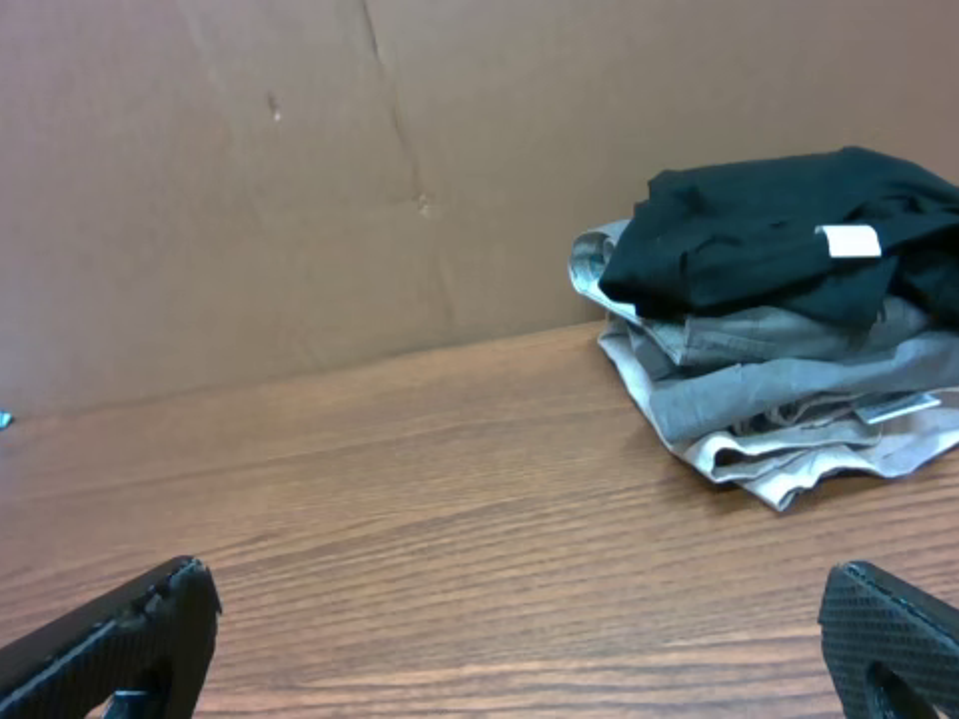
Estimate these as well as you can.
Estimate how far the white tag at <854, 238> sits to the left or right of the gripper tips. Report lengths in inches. Right 7.2 inches.
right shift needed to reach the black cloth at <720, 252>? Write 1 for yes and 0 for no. 1
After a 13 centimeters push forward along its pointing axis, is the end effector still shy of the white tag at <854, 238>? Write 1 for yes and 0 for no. 1
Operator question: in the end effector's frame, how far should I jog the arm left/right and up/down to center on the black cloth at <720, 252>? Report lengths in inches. Right 4.5 inches, then down 1.1 inches.
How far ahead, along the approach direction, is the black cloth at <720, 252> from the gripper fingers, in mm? 291 millimeters.
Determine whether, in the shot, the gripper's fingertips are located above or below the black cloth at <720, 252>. Below.
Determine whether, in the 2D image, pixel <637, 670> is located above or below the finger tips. Below.
